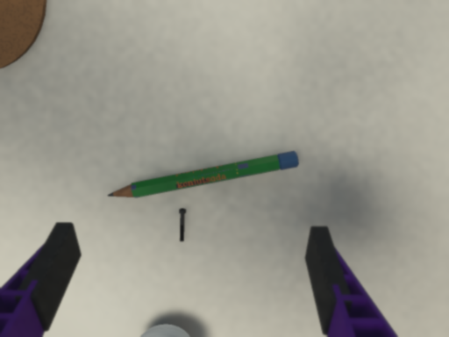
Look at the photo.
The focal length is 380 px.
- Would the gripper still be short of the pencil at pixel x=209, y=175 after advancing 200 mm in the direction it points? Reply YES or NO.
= NO
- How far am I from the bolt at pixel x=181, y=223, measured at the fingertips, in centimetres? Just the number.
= 10.1
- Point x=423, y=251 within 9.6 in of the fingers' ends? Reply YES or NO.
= YES
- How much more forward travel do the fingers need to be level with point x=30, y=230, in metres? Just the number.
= 0.078
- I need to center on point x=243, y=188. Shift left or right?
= right
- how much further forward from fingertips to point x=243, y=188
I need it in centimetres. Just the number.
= 9.0
